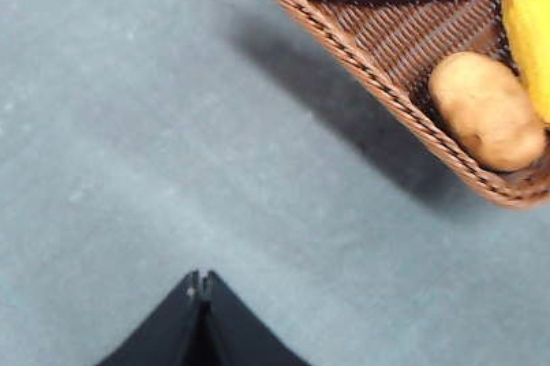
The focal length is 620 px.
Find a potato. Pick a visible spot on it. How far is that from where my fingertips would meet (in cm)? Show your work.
Where the fingertips would meet: at (200, 291), depth ≈ 13.3 cm
Potato: at (483, 104), depth ≈ 41.9 cm
Ahead = object depth − fingertip depth = 41.9 − 13.3 = 28.6 cm
Right of the fingertips ≈ 19.0 cm
Down from the fingertips ≈ -6.9 cm
Straight-line distance = √(ahead² + right² + down²) = √(28.6² + 19.0² + (-6.9)²) = 35.0 cm
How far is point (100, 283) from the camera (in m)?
0.547
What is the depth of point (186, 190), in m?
0.583
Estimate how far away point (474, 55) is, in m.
0.450
